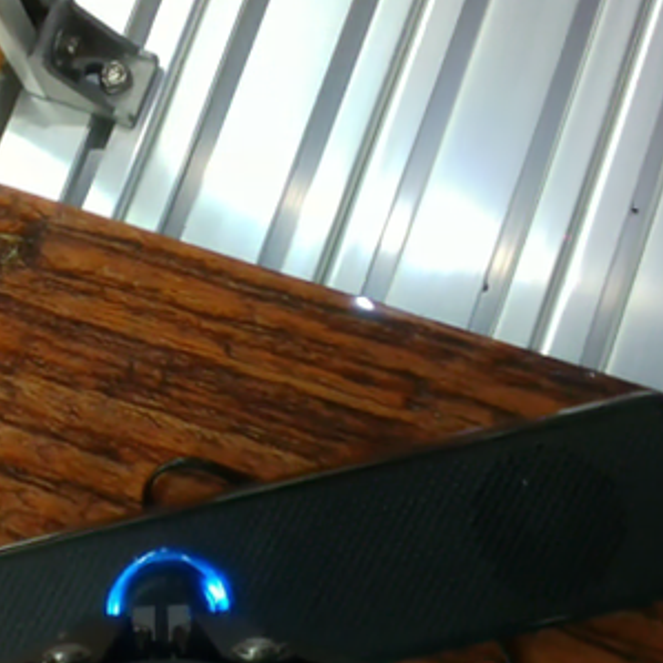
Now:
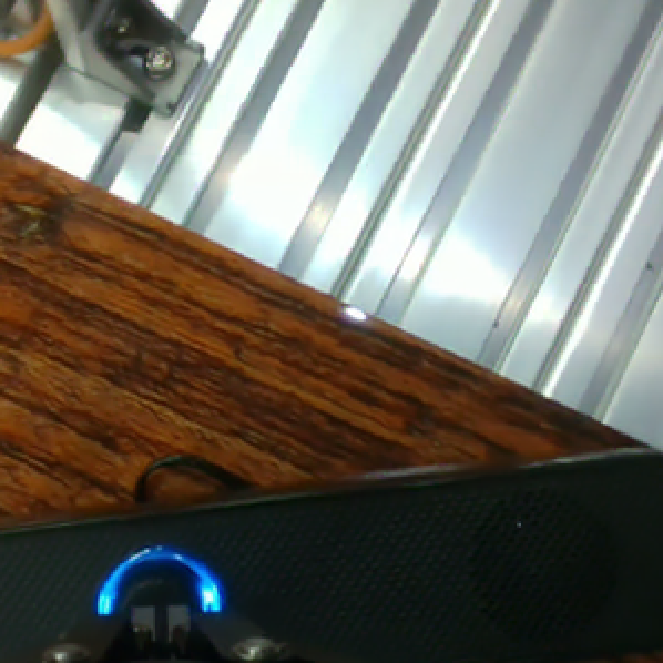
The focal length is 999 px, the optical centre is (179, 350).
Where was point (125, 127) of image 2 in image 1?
[91, 144]
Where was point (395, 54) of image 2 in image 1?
[349, 32]
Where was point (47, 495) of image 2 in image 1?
[57, 513]
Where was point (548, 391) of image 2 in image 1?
[545, 348]
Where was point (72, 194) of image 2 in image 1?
[45, 216]
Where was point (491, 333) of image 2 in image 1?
[480, 297]
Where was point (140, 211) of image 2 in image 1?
[115, 224]
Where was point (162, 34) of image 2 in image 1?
[114, 49]
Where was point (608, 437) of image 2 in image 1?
[611, 387]
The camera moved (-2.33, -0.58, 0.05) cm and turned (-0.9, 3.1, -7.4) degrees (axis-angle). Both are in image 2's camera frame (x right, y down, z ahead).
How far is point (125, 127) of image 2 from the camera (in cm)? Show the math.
Match in image 1: (91, 144)
Lens distortion: small
Corrected for the turn = (91, 144) rotated by (0.9, -3.1, 7.4) degrees = (65, 113)
Parallax in x = 65 - 125 = -60 px
Pixels from centre = 65 - 179 = -114 px
Depth = (focal length * move right - pixels from centre * move ahead) / parallax = (999 * (-2.33) - (-114) * 0.05) / (-60) = (-2327.67 - (-5.7)) / (-60) = -2321.97 / (-60) = 38.7 cm
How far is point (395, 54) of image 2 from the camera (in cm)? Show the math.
Match in image 1: (349, 32)
Lens distortion: small
Corrected for the turn = (349, 32) rotated by (0.9, -3.1, 7.4) degrees = (335, 39)
Parallax in x = 335 - 395 = -60 px
Pixels from centre = 335 - 179 = 156 px
Depth = (focal length * move right - pixels from centre * move ahead) / parallax = (999 * (-2.33) - 156 * 0.05) / (-60) = (-2327.67 - 7.8) / (-60) = -2335.47 / (-60) = 38.9 cm
